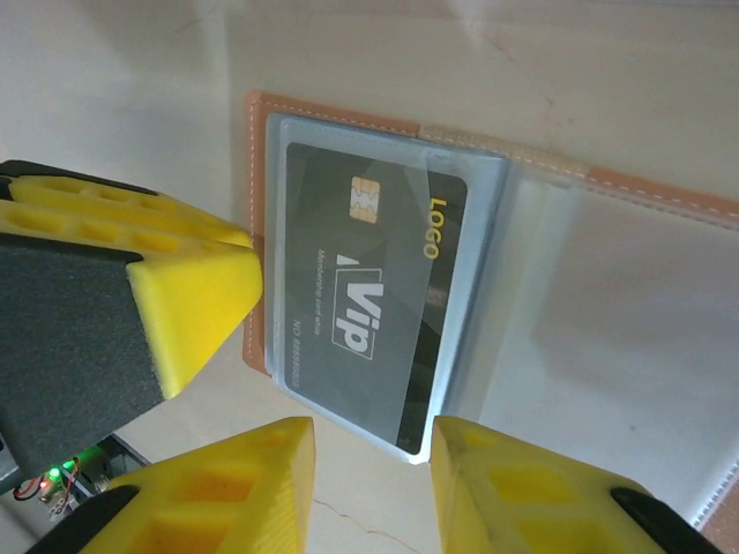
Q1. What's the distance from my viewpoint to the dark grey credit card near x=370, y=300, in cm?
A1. 12.6cm

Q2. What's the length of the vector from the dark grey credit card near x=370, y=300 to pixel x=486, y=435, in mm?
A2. 54mm

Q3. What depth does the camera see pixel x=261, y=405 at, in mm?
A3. 199mm

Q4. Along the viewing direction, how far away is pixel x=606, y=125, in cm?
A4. 9.3cm

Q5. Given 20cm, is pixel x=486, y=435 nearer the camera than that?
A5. Yes

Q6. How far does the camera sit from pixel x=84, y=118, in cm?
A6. 20.2cm

